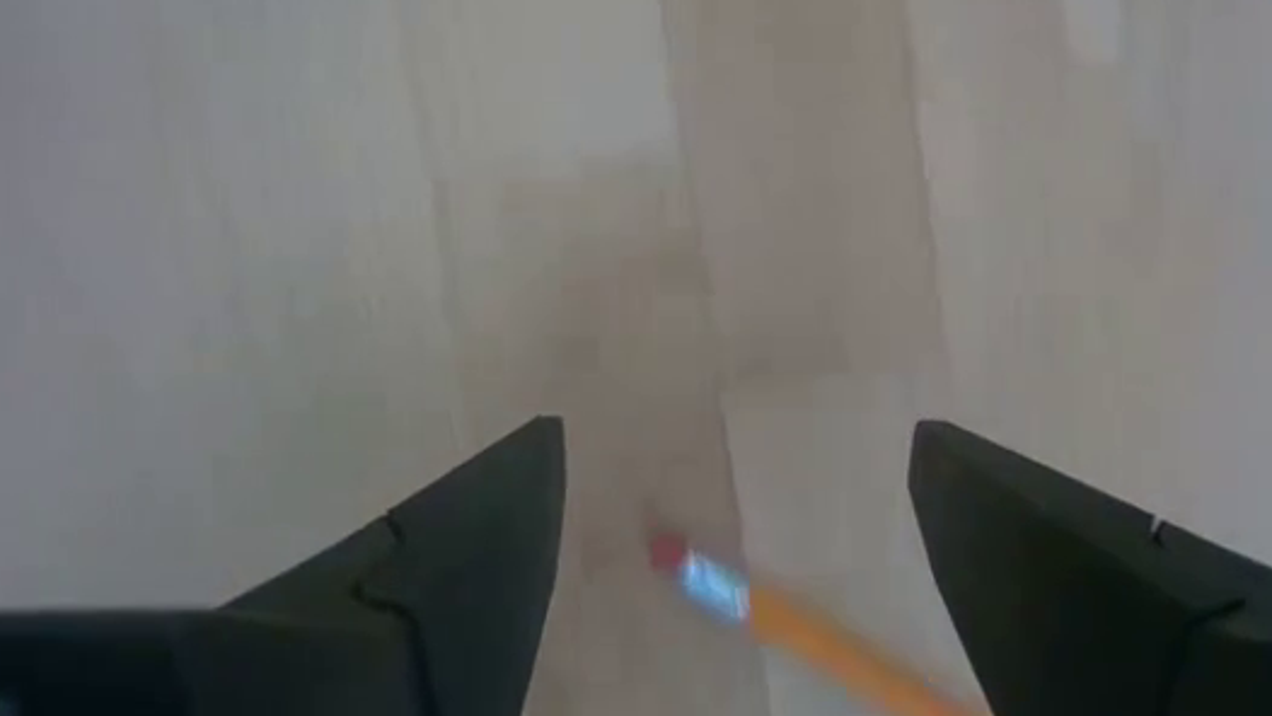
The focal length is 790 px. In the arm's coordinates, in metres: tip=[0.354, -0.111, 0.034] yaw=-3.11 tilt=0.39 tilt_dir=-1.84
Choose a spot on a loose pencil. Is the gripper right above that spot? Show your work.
Loose pencil: at (816, 637)
Spot straight below the gripper: (683, 441)
Error right in the picture ≈ 0.027 m
Error up in the picture ≈ -0.040 m
Picture right, in the arm's axes = (cos(yaw), sin(yaw)) = (cos(-3.11), sin(-3.11)) = (-1.000, -0.032)
Picture up, in the arm's axes = (-sin(yaw), cos(yaw)) = (0.032, -1.000)
Move = error right * picture right + error up * picture up = 0.027 * (-1.000, -0.032) + (-0.040) * (0.032, -1.000) = (-0.028, 0.039) m
Target = tip + move = (0.354, -0.111) + (-0.028, 0.039) = (0.326, -0.072) m
Length of the move = sqrt((-0.028)^2 + 0.039^2) = 0.048 m
Lined up (within 0.02 m)? 0.048 >= 0.02, so no
